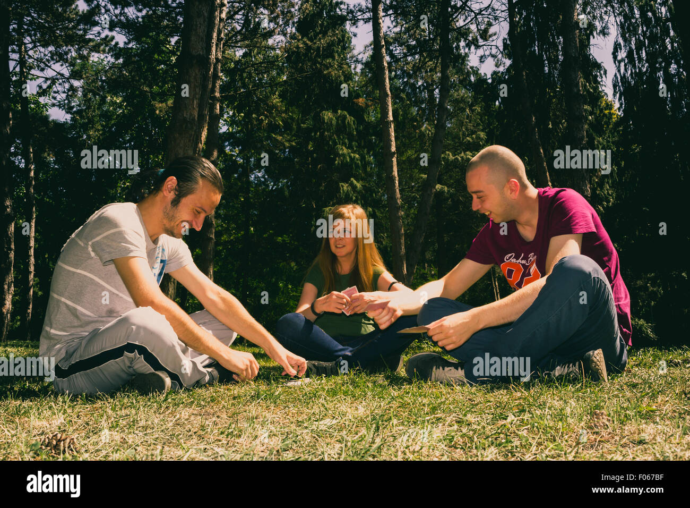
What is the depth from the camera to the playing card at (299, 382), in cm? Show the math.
Edges: (285, 385), (311, 380)
Actual size across the view ≈ 19.3 cm
Size in pixels = sqrt((311 - 285)^2 + (385 - 380)^2) = 26 px
Focal length ≈ 490 px
Distance from the camera = focal length * actual size / size in pixels = 490 * 19.3 / 26 = 363.7 cm
